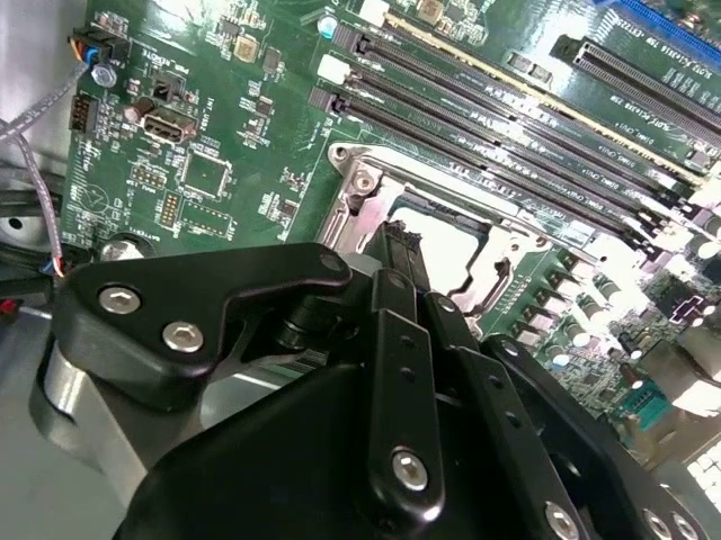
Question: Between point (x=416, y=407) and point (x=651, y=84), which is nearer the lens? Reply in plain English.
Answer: Checking point (x=651, y=84) against point (x=416, y=407), the one with less depth is point (x=416, y=407).

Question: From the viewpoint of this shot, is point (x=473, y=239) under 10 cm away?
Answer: No.

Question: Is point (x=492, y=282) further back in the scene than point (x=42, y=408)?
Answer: Yes.

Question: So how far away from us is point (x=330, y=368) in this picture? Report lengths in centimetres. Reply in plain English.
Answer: From the viewpoint of this photo, point (x=330, y=368) is 8.8 cm away.

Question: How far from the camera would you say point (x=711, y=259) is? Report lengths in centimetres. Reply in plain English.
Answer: The depth of point (x=711, y=259) is 19.8 cm.

